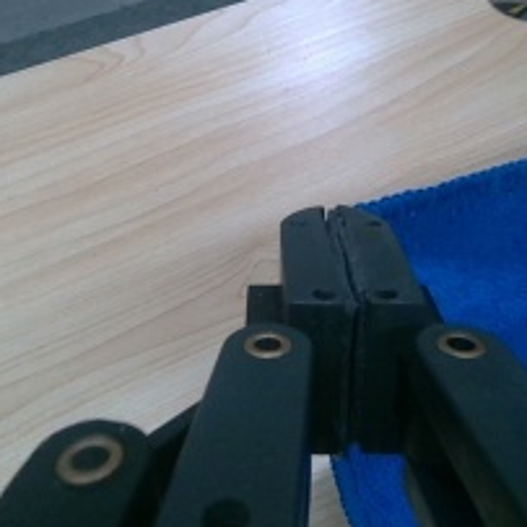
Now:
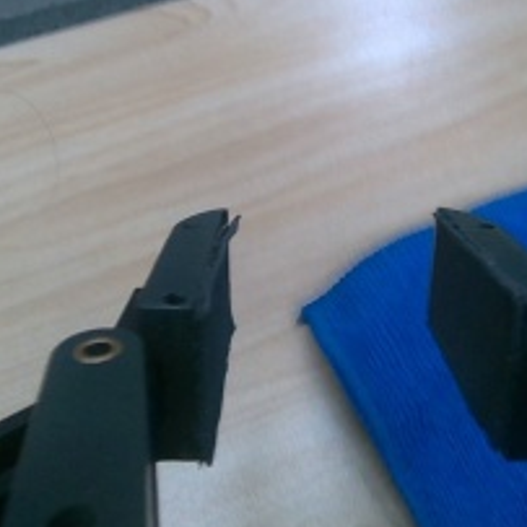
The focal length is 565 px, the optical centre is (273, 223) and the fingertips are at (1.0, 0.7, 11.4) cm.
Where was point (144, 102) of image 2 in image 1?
[68, 134]
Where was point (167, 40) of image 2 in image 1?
[86, 81]
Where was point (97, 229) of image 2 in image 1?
[33, 237]
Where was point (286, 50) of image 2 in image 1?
[185, 86]
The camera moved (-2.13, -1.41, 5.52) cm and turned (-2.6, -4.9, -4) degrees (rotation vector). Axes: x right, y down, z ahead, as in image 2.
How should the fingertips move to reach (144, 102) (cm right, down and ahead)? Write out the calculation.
In image 1: (68, 134)
Lens distortion: small
With the camera's turn undone = (68, 134) rotated by (2.6, 4.9, 4) degrees = (127, 98)
Shift in x = 127 - 144 = -17 px
Pixels from centre = 127 - 273 = -146 px
Depth = (focal length * move right - pixels from centre * move ahead) / shift = (565 * (-2.13) - (-146) * 5.52) / (-17) = (-1203.45 - (-805.92)) / (-17) = -397.53 / (-17) = 23.4 cm
Right of the camera = (x - centre x) * depth / focal length = (144 - 273) * 23.4 / 565 = -5.3 cm
Down from the camera = (y - centre y) * depth / focal length = (102 - 223) * 23.4 / 565 = -5.0 cm
From the fingertips = (right, down, depth) - fingertips = (-5.3, -5.0, 23.4) - (1.0, 0.7, 11.4) = (-6.3, -5.7, 12.0) cm
Between the fingers? no
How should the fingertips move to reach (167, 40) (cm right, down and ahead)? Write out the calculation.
In image 1: (86, 81)
Lens distortion: small
With the camera's turn undone = (86, 81) rotated by (2.6, 4.9, 4) degrees = (147, 46)
Shift in x = 147 - 167 = -20 px
Pixels from centre = 147 - 273 = -126 px
Depth = (focal length * move right - pixels from centre * move ahead) / shift = (565 * (-2.13) - (-126) * 5.52) / (-20) = (-1203.45 - (-695.52)) / (-20) = -507.93 / (-20) = 25.4 cm
Right of the camera = (x - centre x) * depth / focal length = (167 - 273) * 25.4 / 565 = -4.8 cm
Down from the camera = (y - centre y) * depth / focal length = (40 - 223) * 25.4 / 565 = -8.2 cm
From the fingertips = (right, down, depth) - fingertips = (-4.8, -8.2, 25.4) - (1.0, 0.7, 11.4) = (-5.8, -8.9, 14.0) cm
Between the fingers? no
